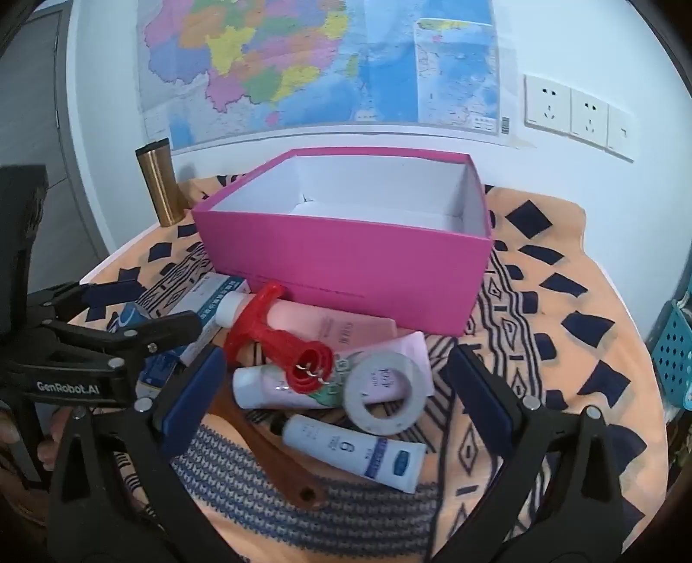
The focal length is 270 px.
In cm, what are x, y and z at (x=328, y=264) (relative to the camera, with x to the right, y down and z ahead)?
(-0.6, -0.7, 22.3)

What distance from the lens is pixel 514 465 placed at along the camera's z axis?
0.134 feet

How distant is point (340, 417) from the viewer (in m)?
0.174

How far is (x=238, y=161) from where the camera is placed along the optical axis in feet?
1.750

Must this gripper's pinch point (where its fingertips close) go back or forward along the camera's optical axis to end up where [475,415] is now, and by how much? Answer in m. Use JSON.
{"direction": "back", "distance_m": 0.052}

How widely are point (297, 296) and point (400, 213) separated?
233 mm

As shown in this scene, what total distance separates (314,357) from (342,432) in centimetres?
5.4

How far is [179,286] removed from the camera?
1.056 ft

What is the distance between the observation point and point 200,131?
52.1 centimetres

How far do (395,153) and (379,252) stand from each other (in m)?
0.239

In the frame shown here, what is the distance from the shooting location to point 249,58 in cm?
37.8

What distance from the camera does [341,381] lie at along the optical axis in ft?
0.573

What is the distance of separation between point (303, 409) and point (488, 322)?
187 millimetres

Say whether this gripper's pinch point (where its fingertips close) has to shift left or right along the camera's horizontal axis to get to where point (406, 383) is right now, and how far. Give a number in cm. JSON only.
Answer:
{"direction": "right", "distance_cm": 4.9}

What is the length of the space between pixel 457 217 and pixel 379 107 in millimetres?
218

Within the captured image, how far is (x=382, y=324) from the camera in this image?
23.0 cm

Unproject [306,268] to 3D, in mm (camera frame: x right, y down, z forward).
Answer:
(-26, -3, 236)

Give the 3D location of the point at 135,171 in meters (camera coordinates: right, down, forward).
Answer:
(-0.713, -0.359, 0.704)

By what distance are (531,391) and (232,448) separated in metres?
0.237

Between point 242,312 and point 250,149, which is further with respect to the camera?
point 250,149

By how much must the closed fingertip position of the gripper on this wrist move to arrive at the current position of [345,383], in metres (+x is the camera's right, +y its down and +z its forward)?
(0.006, 0.040, 0.044)

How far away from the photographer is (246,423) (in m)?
0.163

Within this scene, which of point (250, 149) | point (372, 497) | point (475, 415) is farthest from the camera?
point (250, 149)

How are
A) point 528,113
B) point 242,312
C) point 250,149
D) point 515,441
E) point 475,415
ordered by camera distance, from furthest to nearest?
1. point 250,149
2. point 528,113
3. point 242,312
4. point 475,415
5. point 515,441

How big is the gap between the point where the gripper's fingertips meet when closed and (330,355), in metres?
0.033

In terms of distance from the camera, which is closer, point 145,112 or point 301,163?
point 301,163

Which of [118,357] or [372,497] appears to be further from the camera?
[372,497]
